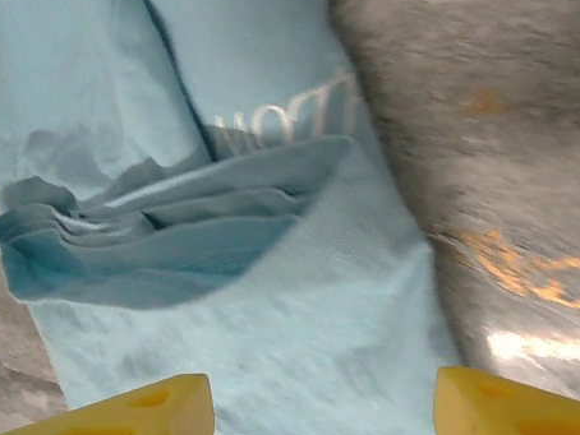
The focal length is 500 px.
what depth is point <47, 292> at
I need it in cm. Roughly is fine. Approx. 19 centimeters
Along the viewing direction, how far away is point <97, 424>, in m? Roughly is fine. Approx. 0.07 meters
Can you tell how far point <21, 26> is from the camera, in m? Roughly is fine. Approx. 0.18 meters
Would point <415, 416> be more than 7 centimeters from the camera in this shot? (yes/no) Yes
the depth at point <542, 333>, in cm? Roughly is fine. Approx. 13 centimeters
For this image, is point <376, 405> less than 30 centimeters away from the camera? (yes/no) Yes
